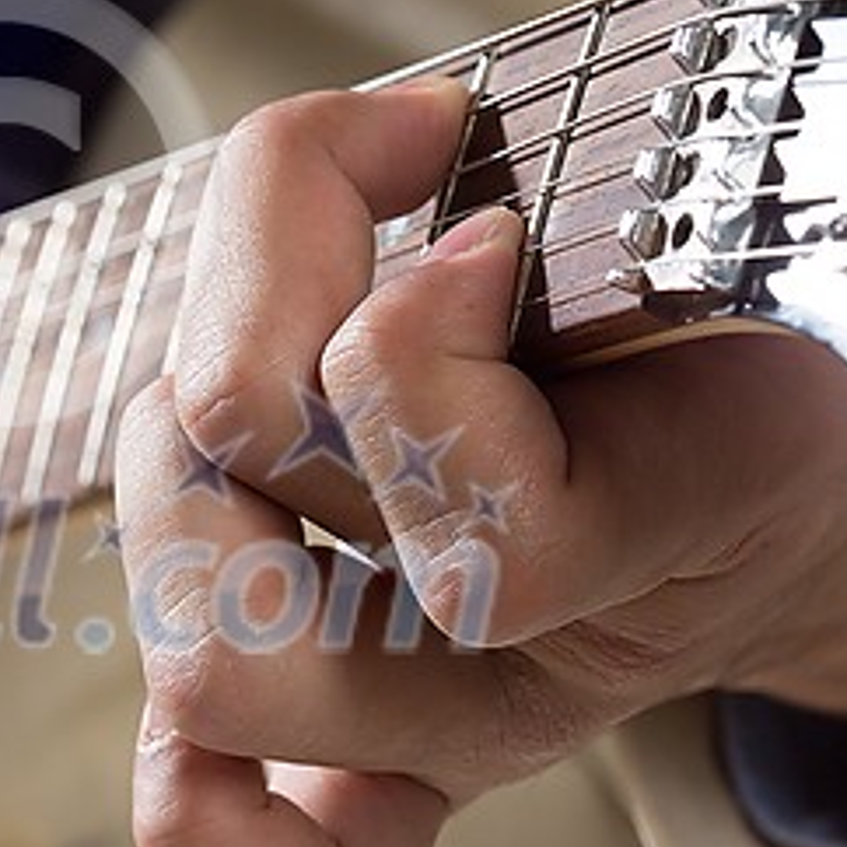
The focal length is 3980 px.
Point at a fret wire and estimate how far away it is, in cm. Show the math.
Location: (558, 159)
Edge pixels: (509, 337), (600, 8)
Size in pixels = √((600 - 509)² + (337 - 8)²) = 341 px
Physical size ≈ 4.4 cm
Depth = focal length · physical size / size in pixels = 3980 · 4.4 / 341 = 51.4 cm
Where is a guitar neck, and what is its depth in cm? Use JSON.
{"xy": [106, 278], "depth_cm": 66.6}
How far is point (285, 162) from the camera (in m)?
0.523
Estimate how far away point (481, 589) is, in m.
0.494
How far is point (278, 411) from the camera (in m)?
0.510
